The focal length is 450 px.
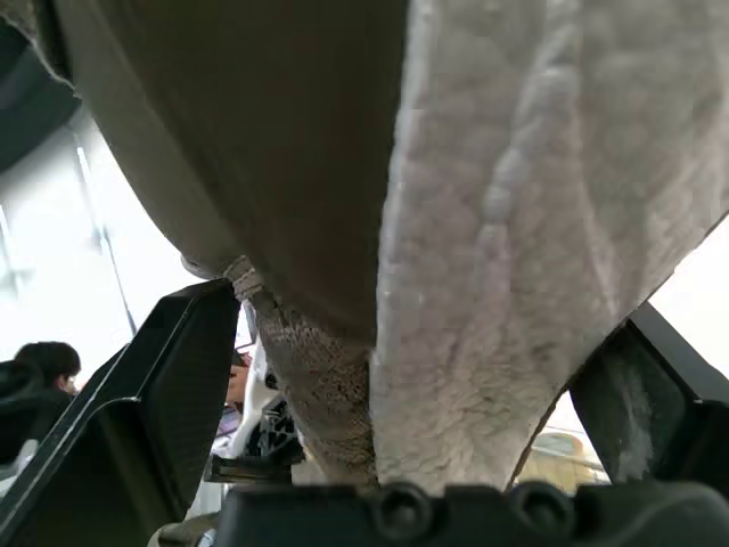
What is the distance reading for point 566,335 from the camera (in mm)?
69

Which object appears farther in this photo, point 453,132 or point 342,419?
point 342,419

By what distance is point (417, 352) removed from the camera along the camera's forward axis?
0.216 feet

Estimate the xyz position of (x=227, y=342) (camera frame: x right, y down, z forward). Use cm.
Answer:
(-2.8, 1.5, 9.0)

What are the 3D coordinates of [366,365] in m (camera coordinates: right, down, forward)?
(0.000, 0.016, 0.076)

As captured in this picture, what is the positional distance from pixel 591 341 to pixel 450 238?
3.0 cm

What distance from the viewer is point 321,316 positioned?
0.075 metres

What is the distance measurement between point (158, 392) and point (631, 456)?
0.242ft

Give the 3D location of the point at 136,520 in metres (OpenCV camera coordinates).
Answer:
(-0.034, 0.037, 0.064)

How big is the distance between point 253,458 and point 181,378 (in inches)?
7.75

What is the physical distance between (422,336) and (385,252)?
0.044 ft

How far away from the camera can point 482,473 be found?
0.091 m

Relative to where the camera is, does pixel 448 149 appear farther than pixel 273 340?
No

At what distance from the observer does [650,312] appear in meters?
0.071

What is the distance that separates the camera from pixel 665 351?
0.065 meters

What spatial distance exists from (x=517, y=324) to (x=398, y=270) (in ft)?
0.067

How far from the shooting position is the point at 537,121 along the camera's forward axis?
57 millimetres

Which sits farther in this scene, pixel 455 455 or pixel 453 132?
pixel 455 455

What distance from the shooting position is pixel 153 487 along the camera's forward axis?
67 millimetres

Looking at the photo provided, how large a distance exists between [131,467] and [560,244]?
2.72 inches

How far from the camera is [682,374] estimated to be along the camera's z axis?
62 millimetres
